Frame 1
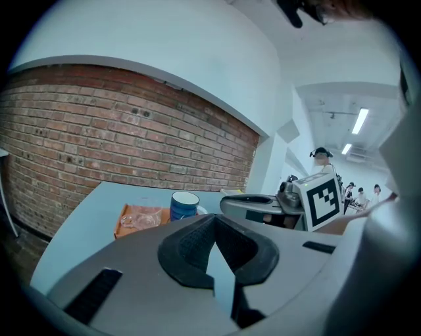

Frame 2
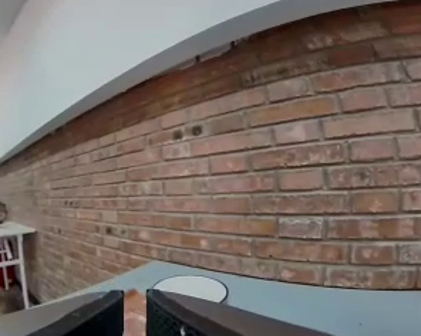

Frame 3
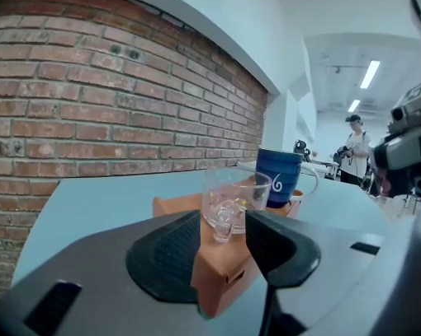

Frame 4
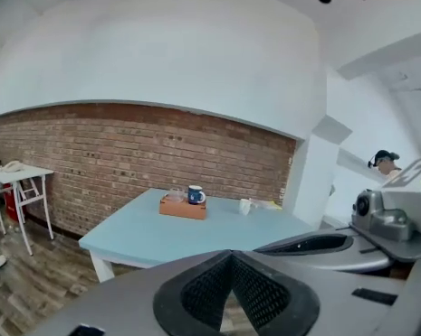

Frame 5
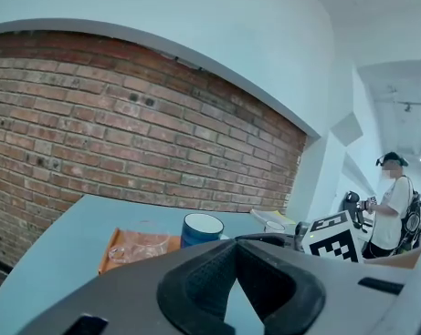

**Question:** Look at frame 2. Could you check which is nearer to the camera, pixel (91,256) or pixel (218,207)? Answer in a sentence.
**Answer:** Of pixel (91,256) and pixel (218,207), the one in front from the camera's view is pixel (218,207).

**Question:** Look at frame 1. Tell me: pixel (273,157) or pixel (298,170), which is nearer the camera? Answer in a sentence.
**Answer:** From the camera's viewpoint, the closer of pixel (273,157) and pixel (298,170) is pixel (273,157).

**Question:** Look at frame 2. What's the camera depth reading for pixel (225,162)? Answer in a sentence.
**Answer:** Seen from the camera, pixel (225,162) lies at a depth of 0.644 metres.

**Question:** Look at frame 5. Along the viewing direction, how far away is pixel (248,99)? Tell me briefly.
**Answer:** The depth at pixel (248,99) is 0.704 metres.

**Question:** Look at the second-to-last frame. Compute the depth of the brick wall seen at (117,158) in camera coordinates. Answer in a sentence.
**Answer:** The range from the camera to the brick wall seen at (117,158) is 1.099 metres.

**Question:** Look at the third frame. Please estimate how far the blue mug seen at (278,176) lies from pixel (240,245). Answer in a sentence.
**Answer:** Measured point to point, the blue mug seen at (278,176) and pixel (240,245) are 0.105 metres apart.

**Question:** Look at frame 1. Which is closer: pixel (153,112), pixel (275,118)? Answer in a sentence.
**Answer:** Of pixel (153,112) and pixel (275,118), the camera is closer to pixel (153,112).

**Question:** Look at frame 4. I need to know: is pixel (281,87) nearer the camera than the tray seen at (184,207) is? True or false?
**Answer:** false

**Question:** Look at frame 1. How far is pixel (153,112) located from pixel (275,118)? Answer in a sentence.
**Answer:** The direct distance between pixel (153,112) and pixel (275,118) works out to 1.111 metres.

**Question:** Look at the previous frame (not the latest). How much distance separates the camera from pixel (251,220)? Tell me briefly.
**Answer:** The z-distance from the camera to pixel (251,220) is 0.760 metres.

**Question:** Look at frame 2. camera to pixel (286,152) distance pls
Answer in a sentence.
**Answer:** As far as I can tell, pixel (286,152) is 0.578 metres from the camera.

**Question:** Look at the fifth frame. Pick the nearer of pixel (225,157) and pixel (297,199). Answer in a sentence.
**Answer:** Between pixel (225,157) and pixel (297,199), the lens is nearest to pixel (225,157).

